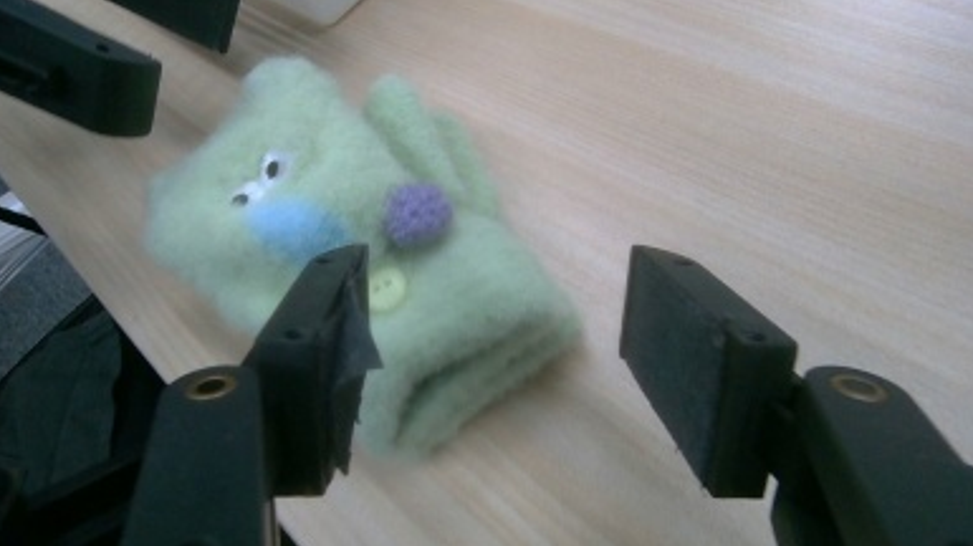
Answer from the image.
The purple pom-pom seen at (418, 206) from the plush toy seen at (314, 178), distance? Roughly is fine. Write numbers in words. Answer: three centimetres
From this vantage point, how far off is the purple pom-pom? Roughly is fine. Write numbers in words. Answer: thirteen centimetres
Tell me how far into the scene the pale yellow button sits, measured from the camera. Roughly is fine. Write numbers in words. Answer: thirteen centimetres
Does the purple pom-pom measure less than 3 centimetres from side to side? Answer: yep
